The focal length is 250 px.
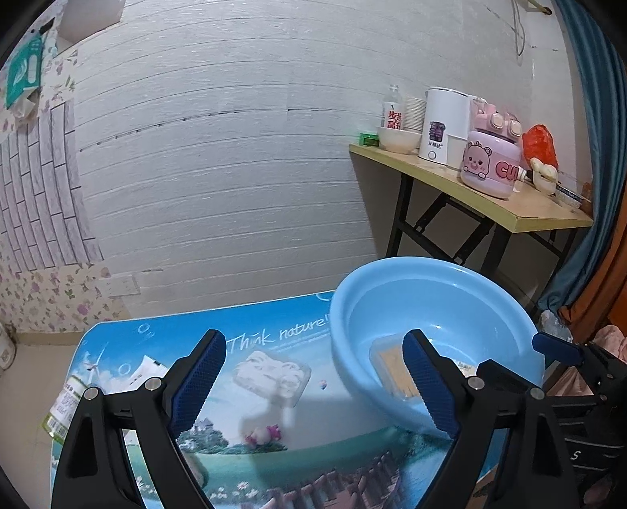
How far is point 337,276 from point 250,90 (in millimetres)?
752

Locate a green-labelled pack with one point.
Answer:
[64,405]

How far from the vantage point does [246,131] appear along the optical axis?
0.624 meters

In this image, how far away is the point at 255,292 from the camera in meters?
0.916

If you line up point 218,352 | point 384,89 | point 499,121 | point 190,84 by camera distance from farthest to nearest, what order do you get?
point 384,89, point 190,84, point 499,121, point 218,352

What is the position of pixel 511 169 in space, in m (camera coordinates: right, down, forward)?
(0.316, -0.141, 0.282)

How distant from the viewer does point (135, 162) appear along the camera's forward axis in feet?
1.813

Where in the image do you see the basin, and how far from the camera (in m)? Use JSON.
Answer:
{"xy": [394, 281], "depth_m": 0.323}

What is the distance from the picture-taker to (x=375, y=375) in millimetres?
253

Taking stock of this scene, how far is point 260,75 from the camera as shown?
21.45 inches

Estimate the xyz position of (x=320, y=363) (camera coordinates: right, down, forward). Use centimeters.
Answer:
(0.9, 13.5, 28.4)

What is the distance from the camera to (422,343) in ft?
0.306

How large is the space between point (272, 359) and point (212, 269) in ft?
2.074

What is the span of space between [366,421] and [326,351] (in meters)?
0.110

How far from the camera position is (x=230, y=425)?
20.2 centimetres

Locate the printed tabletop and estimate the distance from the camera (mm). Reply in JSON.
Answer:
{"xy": [274, 469], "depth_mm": 163}

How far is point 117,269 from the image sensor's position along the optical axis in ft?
2.260

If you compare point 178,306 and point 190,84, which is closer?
point 190,84

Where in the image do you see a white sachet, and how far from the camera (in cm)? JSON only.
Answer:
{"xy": [144, 369], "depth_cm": 23.6}

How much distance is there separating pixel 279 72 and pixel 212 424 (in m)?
0.784

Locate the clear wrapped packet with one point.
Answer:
(272, 373)

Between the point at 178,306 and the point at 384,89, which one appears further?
the point at 178,306
